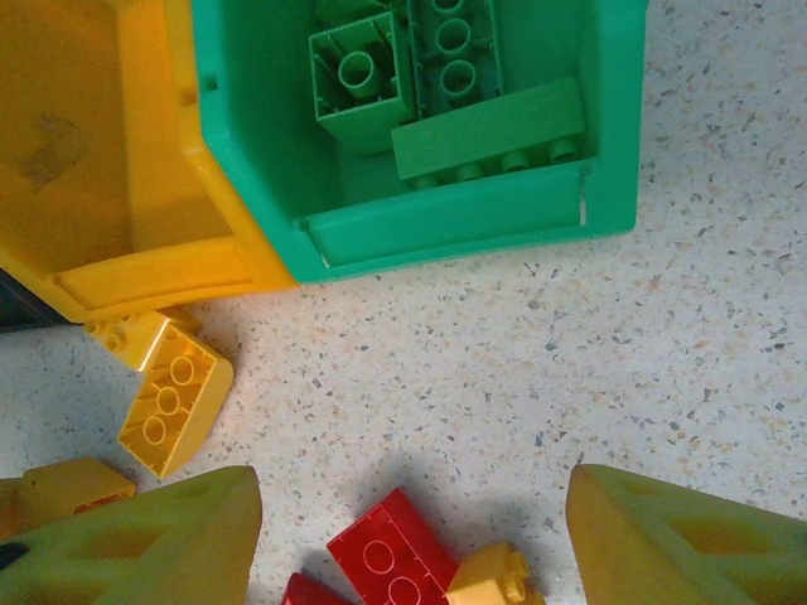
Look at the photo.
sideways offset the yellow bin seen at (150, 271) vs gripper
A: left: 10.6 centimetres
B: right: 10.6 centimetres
A: left: 10.6 centimetres
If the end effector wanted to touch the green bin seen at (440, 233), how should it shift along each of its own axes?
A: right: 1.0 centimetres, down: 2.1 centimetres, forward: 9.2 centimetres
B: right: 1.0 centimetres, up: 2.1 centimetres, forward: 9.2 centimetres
B: right: 1.0 centimetres, up: 2.1 centimetres, forward: 9.2 centimetres
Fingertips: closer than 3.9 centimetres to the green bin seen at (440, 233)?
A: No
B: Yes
A: No
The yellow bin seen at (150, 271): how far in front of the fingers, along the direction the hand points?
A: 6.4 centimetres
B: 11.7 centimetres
B: 11.7 centimetres
